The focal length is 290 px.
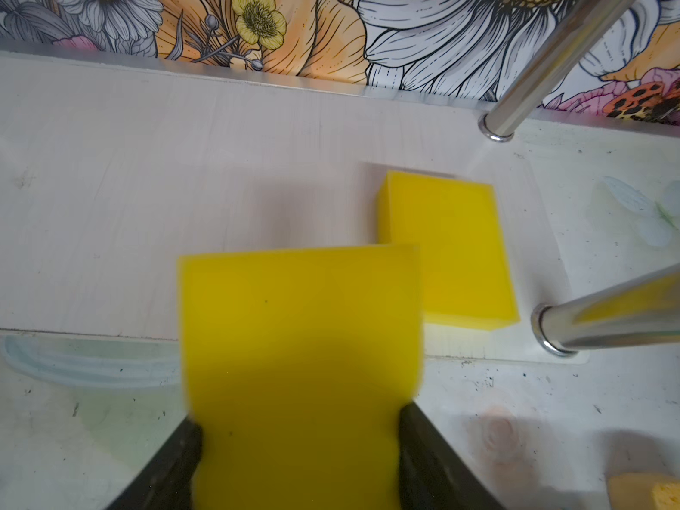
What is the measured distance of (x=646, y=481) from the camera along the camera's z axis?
22.3 cm

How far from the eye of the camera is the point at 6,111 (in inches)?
7.21

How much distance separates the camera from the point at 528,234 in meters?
0.23

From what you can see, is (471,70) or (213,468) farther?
(471,70)

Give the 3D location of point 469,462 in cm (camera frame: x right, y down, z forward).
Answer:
(9.0, 13.8, 22.4)

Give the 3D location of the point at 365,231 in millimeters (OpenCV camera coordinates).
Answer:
(16, -16, 203)

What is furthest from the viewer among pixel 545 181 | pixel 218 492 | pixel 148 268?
pixel 545 181

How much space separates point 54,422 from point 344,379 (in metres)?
0.23

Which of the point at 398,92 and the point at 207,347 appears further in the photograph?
the point at 398,92

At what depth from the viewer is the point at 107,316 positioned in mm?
149

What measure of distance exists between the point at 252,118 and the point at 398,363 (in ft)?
0.68

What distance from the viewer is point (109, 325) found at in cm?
14.8

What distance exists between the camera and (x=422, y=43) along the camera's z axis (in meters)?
0.34

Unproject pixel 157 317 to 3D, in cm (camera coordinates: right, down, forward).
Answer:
(-10.4, 3.3, 15.4)

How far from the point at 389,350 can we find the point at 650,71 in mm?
518

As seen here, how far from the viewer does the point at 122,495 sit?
58 millimetres

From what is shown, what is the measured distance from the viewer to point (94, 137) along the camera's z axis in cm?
18.9

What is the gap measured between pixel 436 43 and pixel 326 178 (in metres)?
0.25

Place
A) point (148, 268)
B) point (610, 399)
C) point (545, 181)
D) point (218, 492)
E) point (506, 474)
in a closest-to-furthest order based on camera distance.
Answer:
1. point (218, 492)
2. point (148, 268)
3. point (506, 474)
4. point (610, 399)
5. point (545, 181)

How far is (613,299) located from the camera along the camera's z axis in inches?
6.49

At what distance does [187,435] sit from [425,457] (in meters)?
0.06

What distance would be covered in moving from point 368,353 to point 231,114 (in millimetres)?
211
